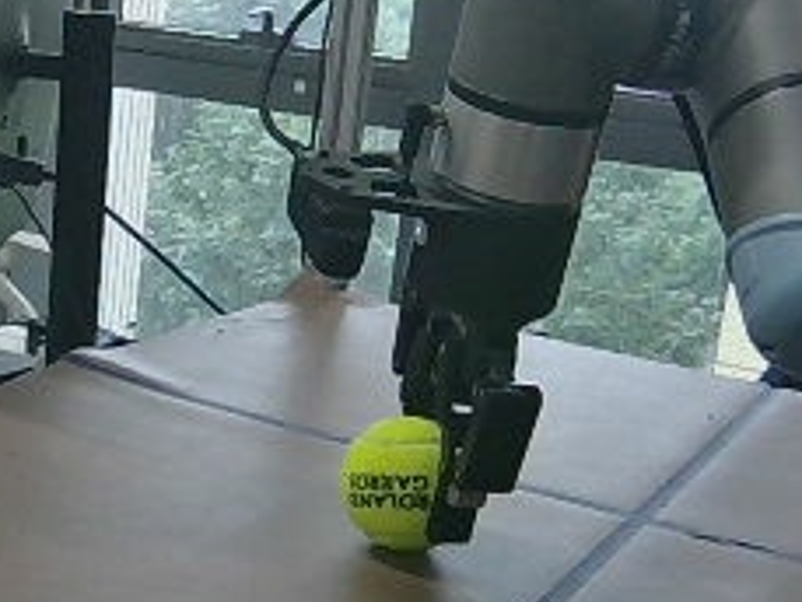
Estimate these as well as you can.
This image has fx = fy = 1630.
the ball - width - 5 cm.
the ball maximum length - 7 cm.
